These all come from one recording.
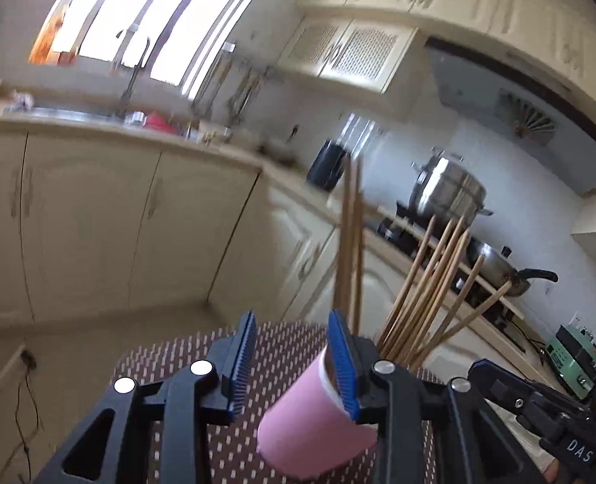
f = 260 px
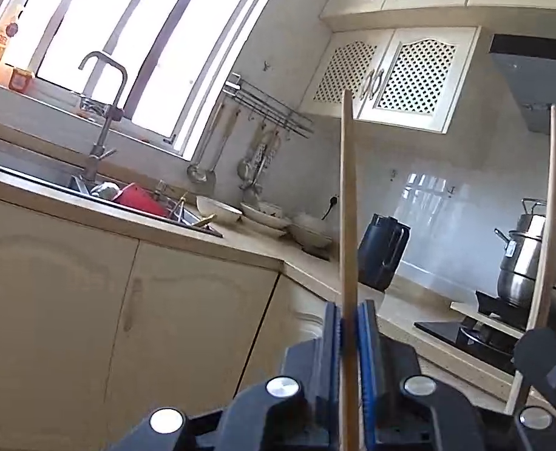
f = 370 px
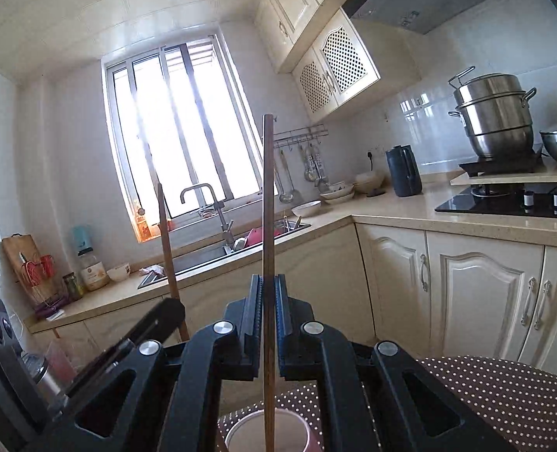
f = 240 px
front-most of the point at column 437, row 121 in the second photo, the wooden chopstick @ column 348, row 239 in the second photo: The wooden chopstick @ column 348, row 239 in the second photo
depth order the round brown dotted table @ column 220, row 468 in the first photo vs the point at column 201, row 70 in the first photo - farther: The point at column 201, row 70 in the first photo
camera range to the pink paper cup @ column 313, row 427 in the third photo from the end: 137 mm
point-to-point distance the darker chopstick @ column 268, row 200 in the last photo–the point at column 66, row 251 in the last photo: 1517 mm
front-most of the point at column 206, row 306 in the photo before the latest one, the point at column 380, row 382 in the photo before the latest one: The point at column 380, row 382 in the photo before the latest one
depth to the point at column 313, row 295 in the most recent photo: 1001 mm
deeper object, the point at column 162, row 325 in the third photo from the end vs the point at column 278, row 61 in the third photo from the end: The point at column 278, row 61 in the third photo from the end
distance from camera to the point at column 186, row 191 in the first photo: 826 mm
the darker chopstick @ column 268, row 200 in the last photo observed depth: 129 mm
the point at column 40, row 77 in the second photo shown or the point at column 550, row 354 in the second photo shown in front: The point at column 550, row 354 in the second photo shown
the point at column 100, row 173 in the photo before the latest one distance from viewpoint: 1161 mm
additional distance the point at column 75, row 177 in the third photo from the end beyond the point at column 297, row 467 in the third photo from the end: 351 mm
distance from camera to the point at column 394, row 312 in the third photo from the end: 193 mm
